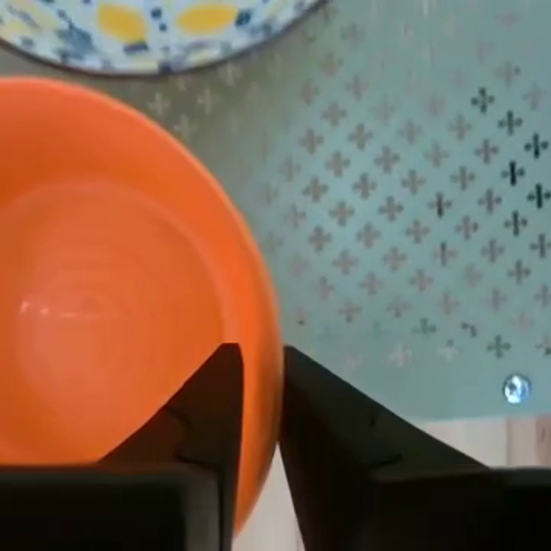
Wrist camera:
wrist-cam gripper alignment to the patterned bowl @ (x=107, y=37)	left by 39 millimetres and up by 71 millimetres
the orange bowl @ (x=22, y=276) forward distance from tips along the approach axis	39 millimetres
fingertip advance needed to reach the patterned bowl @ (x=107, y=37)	55 millimetres
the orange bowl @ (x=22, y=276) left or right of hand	left
